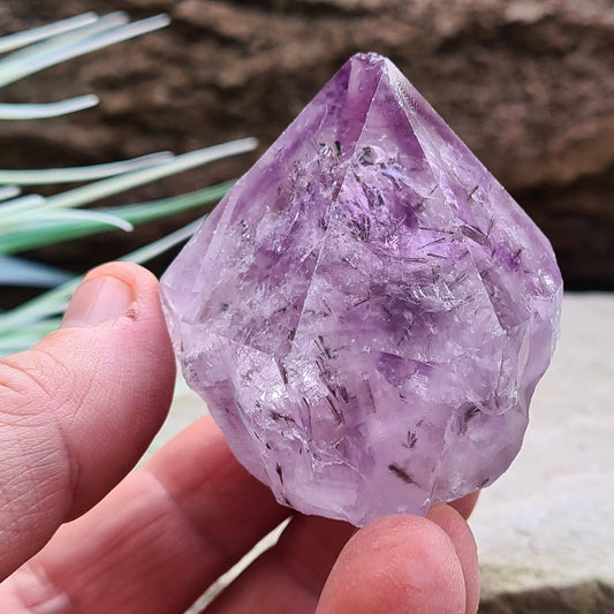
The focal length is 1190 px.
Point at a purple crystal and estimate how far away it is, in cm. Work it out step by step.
Location: (365, 307)
Opposite edges: (358, 54), (372, 517)
Size in pixels = √((372 - 358)² + (517 - 54)²) = 463 px
Physical size ≈ 6.6 cm
Depth = focal length × physical size / size in pixels = 1190 × 6.6 / 463 = 17.0 cm
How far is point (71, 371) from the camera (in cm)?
18.0
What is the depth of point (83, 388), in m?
0.180
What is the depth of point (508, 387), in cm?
16.8
